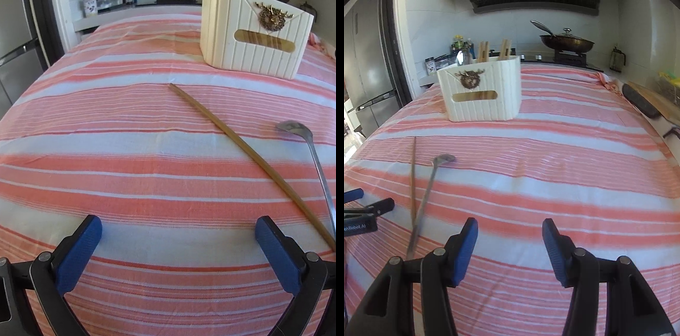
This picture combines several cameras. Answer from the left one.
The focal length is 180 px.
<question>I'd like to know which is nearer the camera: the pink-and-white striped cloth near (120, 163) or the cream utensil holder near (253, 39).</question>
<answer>Going with the pink-and-white striped cloth.</answer>
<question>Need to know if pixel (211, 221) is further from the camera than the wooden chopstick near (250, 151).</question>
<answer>No.</answer>
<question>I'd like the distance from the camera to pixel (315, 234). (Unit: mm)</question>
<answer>Maybe 95 mm.</answer>
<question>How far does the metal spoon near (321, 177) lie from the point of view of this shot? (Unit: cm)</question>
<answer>Close to 12.0 cm.</answer>
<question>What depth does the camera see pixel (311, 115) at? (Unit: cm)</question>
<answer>Around 17.2 cm.</answer>
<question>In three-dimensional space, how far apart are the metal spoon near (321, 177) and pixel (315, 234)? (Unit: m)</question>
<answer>Looks like 0.055 m.</answer>
